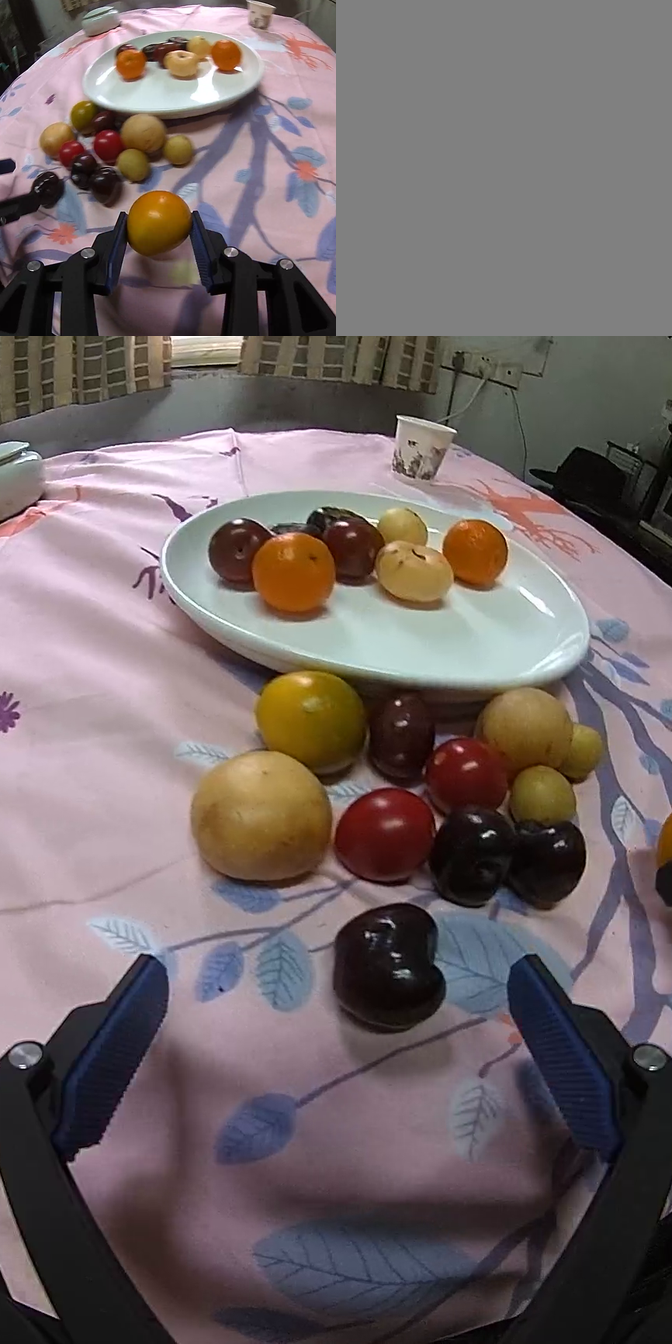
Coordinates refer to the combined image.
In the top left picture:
Can I get the width of the orange fruit seen at [159, 227]? Reply in plain English.
Looks like 3.8 centimetres.

Which is at a greater distance from the camera, the orange fruit seen at [159, 227] or the white plate seen at [150, 97]? Reply in plain English.
The white plate, by depth.

